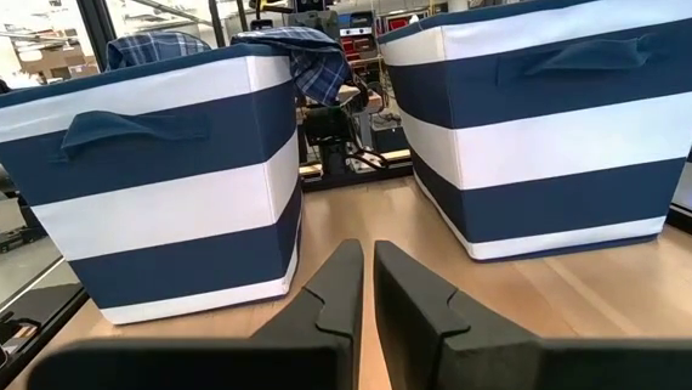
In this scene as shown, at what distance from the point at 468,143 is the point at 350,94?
1.339ft

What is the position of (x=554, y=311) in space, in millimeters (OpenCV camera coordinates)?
(183, 103, 353)

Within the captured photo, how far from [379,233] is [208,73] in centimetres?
31.3

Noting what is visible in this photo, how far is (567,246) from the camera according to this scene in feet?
1.44

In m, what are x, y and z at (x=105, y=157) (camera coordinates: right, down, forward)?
(-0.223, -0.035, 0.355)

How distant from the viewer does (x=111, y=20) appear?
547mm

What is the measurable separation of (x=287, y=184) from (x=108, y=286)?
22.3 cm

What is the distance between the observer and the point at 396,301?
0.278 ft

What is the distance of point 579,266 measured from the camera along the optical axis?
40.8 cm

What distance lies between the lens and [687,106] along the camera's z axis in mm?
374

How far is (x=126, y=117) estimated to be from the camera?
1.115 ft

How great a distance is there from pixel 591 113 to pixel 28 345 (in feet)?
2.07

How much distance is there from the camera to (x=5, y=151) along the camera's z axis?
0.34 m

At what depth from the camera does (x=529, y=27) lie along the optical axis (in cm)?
34.0

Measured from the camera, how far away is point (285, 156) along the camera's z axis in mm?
459

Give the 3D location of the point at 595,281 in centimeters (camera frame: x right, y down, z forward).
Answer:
(23.6, 8.2, 38.0)

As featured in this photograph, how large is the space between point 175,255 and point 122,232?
5.7 centimetres

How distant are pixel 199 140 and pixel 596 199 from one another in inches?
15.62
